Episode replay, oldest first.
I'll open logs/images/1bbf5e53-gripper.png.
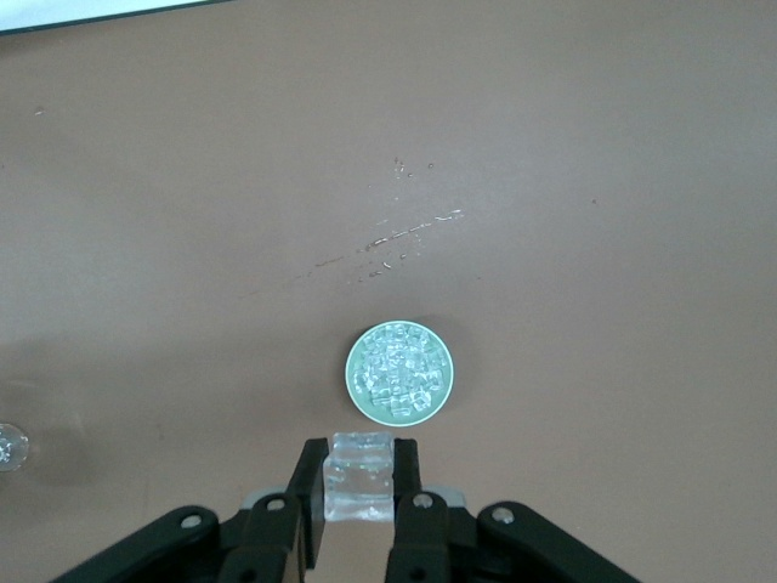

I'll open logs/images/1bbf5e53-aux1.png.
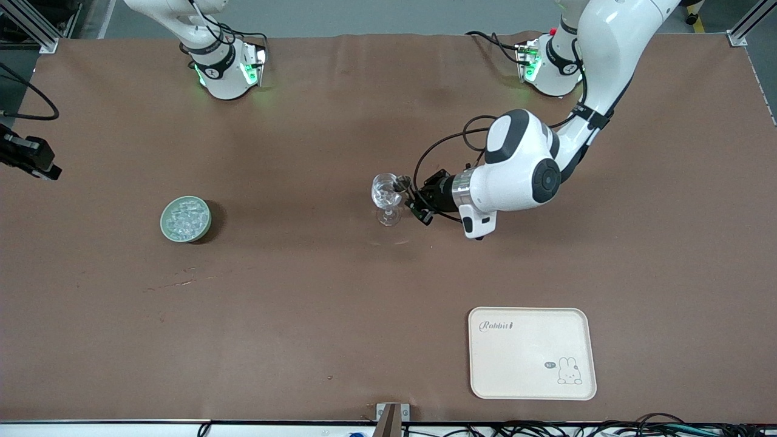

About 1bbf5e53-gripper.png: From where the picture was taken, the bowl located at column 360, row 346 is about 59.1cm away.
